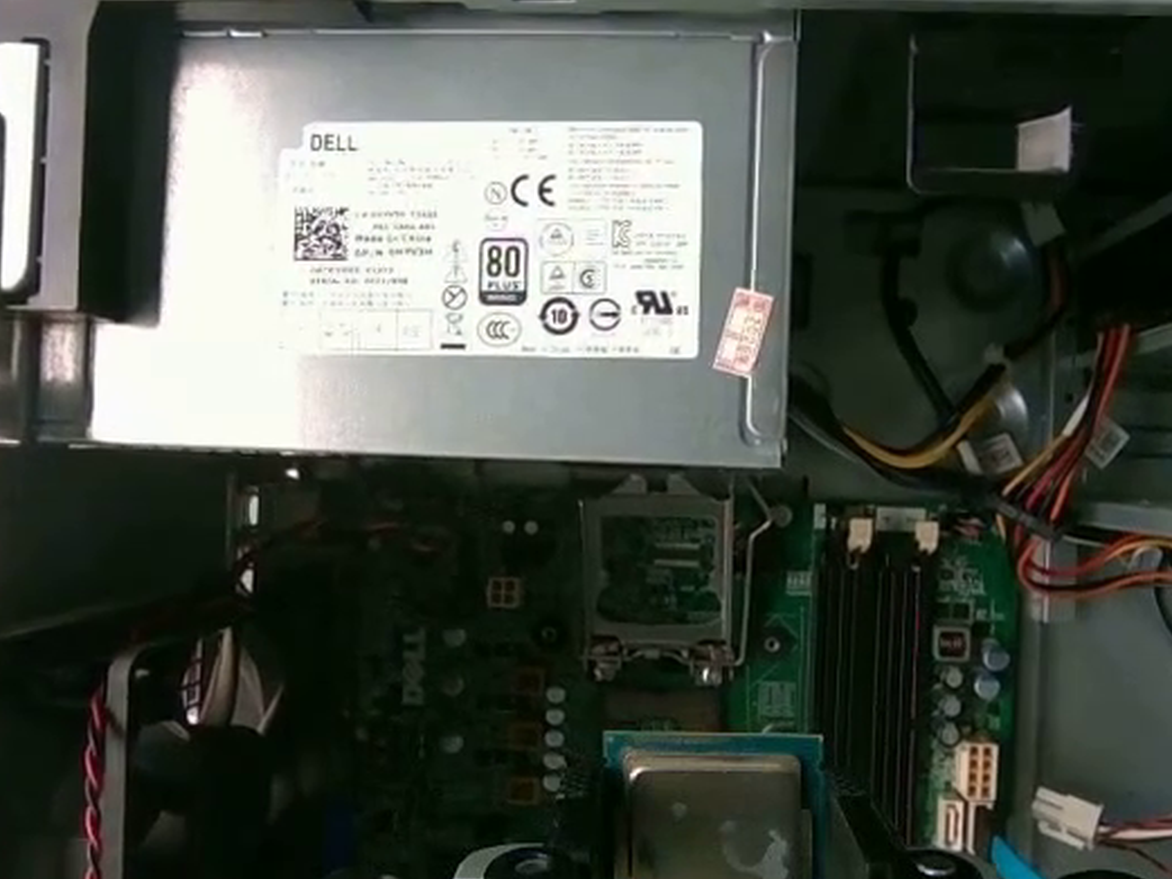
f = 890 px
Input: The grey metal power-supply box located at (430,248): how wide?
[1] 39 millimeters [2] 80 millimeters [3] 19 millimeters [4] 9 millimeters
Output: 2
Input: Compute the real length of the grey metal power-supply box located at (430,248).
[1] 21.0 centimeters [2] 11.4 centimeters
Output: 2
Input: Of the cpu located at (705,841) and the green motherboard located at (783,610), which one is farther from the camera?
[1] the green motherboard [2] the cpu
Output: 1
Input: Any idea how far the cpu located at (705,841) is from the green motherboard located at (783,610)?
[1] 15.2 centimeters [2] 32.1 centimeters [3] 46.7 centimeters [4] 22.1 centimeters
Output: 1
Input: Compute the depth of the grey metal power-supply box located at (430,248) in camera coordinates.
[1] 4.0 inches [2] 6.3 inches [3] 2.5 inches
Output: 2
